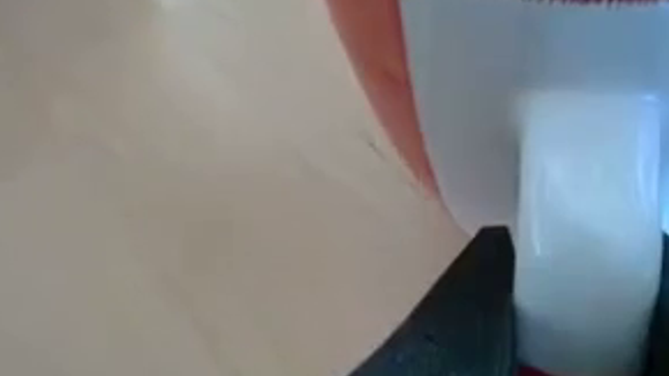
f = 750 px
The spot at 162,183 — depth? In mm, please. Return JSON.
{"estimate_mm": 217}
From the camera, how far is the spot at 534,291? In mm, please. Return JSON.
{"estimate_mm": 79}
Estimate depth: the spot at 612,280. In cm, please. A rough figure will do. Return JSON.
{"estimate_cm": 8}
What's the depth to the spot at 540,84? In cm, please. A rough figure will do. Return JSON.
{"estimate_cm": 9}
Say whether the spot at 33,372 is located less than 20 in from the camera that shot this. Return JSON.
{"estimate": true}
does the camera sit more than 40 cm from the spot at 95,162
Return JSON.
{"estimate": false}
